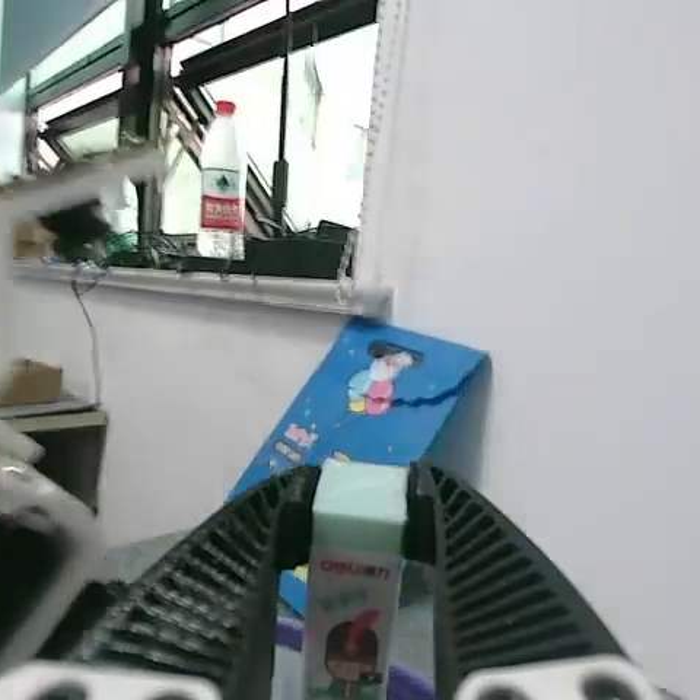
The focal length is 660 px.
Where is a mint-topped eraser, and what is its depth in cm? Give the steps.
Pixel: (353, 597)
Endpoints: (307, 578), (400, 585)
Size in pixels = sqrt((400 - 307)**2 + (585 - 578)**2) = 93 px
Actual size ~ 1.7 cm
Distance = focal length * actual size / size in pixels = 660 * 1.7 / 93 = 12.1 cm
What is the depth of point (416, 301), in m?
0.647
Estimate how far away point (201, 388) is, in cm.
93.4
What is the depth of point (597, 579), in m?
0.514
